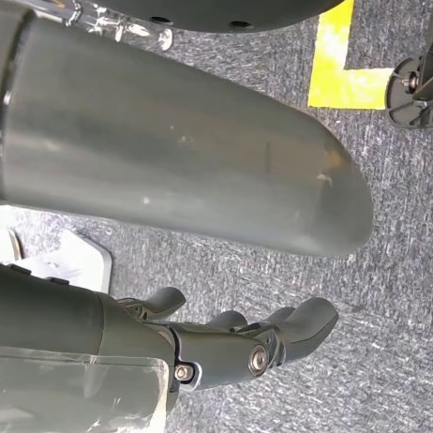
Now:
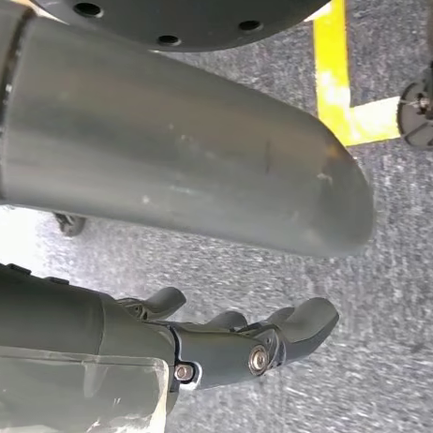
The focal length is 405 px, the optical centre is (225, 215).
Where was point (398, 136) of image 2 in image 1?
[384, 108]
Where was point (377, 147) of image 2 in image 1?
[362, 115]
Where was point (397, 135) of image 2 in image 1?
[383, 107]
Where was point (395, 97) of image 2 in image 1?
[390, 68]
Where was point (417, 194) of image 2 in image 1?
[389, 169]
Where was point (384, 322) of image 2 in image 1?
[334, 282]
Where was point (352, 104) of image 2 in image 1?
[347, 66]
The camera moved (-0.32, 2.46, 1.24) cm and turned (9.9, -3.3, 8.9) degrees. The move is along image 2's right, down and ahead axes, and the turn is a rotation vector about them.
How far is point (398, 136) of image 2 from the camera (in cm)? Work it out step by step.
Match in image 1: (384, 108)
Lens distortion: small
Corrected for the turn = (384, 108) rotated by (-9.9, 3.3, -8.9) degrees = (392, 154)
Parallax in y = 154 - 136 = 18 px
Pixels from centre = 154 - 215 = -61 px
Depth = (focal length * move down - pixels from centre * move ahead) / parallax = (405 * 2.46 - (-61) * 1.24) / 18 = (996.3 - (-75.64)) / 18 = 1071.94 / 18 = 59.6 cm
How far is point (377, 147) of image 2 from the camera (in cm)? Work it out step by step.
Match in image 1: (362, 115)
Lens distortion: small
Corrected for the turn = (362, 115) rotated by (-9.9, 3.3, -8.9) degrees = (372, 164)
Parallax in y = 164 - 147 = 17 px
Pixels from centre = 164 - 215 = -51 px
Depth = (focal length * move down - pixels from centre * move ahead) / parallax = (405 * 2.46 - (-51) * 1.24) / 17 = (996.3 - (-63.24)) / 17 = 1059.54 / 17 = 62.3 cm
